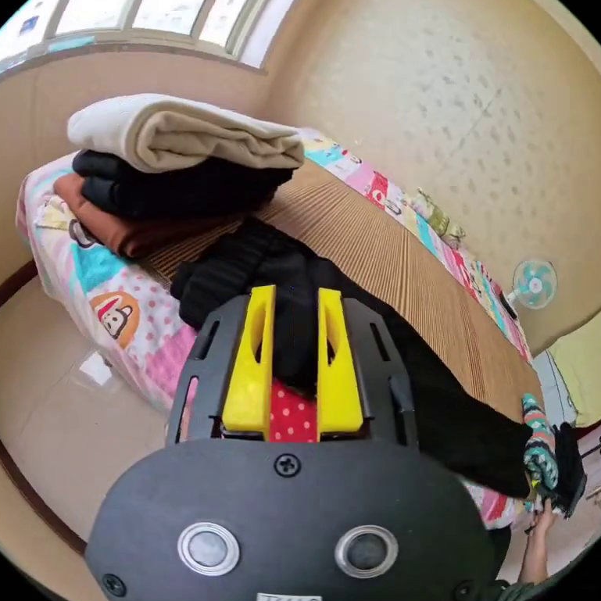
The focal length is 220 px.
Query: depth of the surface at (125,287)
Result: Depth: 0.217 meters.
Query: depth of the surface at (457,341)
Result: Depth: 0.527 meters.
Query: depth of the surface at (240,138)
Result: Depth: 0.250 meters.
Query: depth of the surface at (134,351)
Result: Depth: 0.192 meters.
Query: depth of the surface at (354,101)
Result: Depth: 1.084 meters.
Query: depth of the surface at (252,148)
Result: Depth: 0.285 meters.
